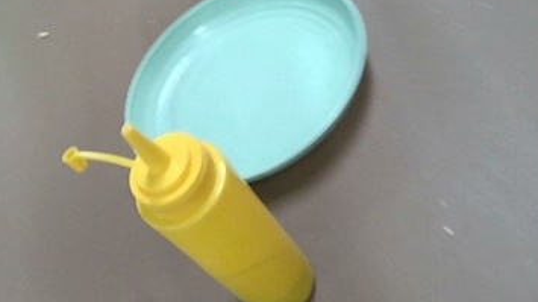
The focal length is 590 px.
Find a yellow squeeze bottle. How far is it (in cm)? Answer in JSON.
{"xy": [194, 199], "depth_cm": 25.4}
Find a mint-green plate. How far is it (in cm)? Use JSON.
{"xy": [255, 73], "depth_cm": 46.9}
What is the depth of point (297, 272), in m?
0.337
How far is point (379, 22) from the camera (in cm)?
44.1
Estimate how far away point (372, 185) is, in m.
0.377
